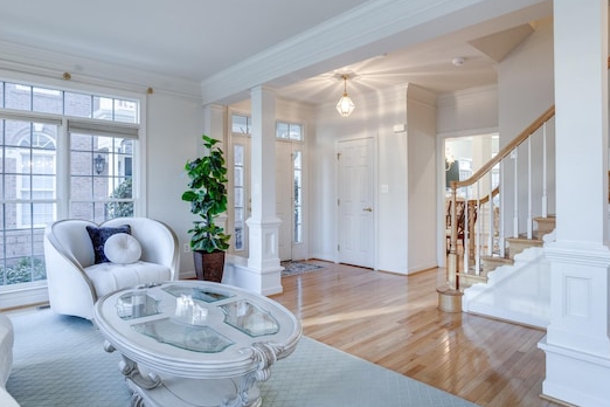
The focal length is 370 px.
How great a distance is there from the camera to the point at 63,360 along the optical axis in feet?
8.11

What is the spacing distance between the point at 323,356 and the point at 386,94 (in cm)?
403

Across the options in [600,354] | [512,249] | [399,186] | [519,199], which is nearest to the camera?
[600,354]

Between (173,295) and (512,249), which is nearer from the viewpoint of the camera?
(173,295)

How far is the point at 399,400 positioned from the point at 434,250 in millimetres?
4026

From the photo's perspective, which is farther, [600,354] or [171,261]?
[171,261]

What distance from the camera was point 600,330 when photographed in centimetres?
200

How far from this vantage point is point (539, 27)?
13.5ft

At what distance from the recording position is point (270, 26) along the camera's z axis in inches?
130

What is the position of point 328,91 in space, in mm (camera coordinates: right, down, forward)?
(353, -1692, 5530)

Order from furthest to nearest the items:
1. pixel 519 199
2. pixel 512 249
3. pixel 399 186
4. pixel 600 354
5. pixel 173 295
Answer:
pixel 399 186, pixel 519 199, pixel 512 249, pixel 173 295, pixel 600 354

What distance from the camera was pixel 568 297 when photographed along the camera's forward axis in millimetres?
2097

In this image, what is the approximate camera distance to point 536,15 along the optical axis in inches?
120

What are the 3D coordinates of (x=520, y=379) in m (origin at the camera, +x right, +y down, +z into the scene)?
(1.34, 1.10, 2.37)

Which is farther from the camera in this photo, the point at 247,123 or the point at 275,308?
the point at 247,123

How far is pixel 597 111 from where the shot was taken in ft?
6.56

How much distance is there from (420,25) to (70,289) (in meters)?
3.54

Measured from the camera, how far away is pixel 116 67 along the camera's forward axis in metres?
4.21

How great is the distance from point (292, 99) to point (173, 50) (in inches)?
97.2

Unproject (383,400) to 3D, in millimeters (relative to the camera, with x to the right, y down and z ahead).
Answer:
(435, 1095, 2072)

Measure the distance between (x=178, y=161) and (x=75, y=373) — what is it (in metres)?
3.04

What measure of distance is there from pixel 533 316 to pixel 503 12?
2.52 metres

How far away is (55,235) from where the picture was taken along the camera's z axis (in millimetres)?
3231
